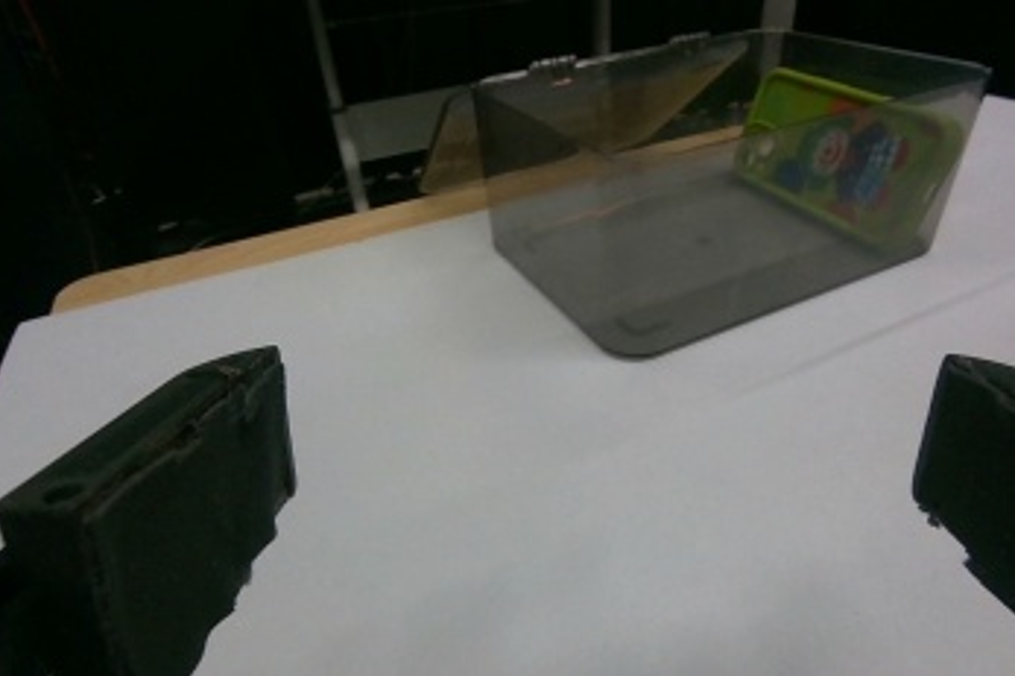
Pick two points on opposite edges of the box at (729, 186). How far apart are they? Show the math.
Real size ≈ 26.0 cm
Endpoints: (491, 226), (964, 147)
Size in pixels = sqrt((964 - 491)^2 + (226 - 147)^2) = 480 px
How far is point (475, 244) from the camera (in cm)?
41.5
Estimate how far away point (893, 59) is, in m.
0.360
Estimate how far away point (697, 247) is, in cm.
28.1
